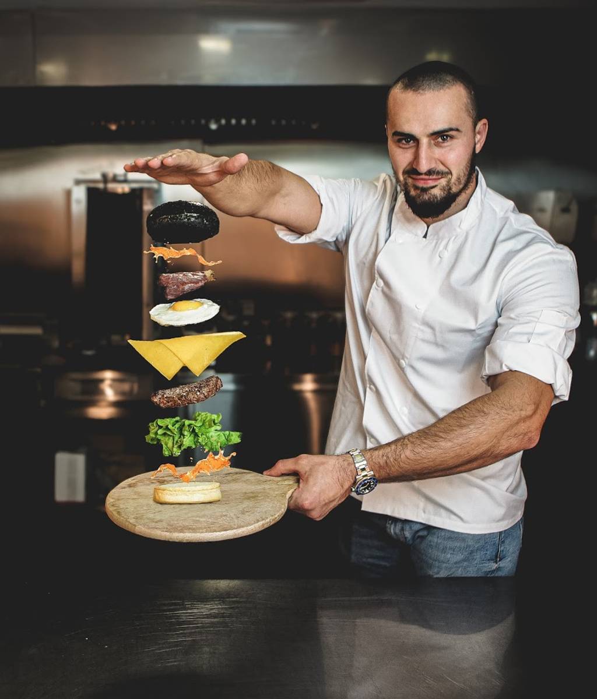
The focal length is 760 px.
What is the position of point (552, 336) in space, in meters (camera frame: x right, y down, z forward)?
(0.55, -0.03, 1.65)

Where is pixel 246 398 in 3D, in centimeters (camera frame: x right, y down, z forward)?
(-26, 24, 374)

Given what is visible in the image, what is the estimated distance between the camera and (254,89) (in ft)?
12.4

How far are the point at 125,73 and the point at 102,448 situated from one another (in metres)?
1.93

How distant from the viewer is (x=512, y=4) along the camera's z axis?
12.4 ft

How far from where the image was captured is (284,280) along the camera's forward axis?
170 inches

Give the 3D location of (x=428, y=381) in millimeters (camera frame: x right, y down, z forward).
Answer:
(336, 82, 1947)

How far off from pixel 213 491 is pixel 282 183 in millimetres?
807

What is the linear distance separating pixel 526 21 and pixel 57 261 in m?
2.83

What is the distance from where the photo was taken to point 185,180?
1.70 m

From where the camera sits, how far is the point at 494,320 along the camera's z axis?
184 cm

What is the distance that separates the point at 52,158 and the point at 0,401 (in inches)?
55.9

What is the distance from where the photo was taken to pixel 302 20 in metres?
3.84

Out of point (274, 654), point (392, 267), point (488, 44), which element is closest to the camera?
point (274, 654)

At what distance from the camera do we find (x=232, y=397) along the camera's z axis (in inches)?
147

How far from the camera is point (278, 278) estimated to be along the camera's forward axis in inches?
170

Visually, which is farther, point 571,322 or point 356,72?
point 356,72

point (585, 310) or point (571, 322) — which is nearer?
point (571, 322)

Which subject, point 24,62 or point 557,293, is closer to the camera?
point 557,293

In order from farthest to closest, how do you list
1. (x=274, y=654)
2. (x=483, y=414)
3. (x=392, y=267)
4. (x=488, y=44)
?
(x=488, y=44) → (x=392, y=267) → (x=483, y=414) → (x=274, y=654)

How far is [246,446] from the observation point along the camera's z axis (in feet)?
12.2

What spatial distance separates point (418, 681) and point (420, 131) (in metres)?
1.19

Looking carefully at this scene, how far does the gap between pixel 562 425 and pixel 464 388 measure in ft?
6.14
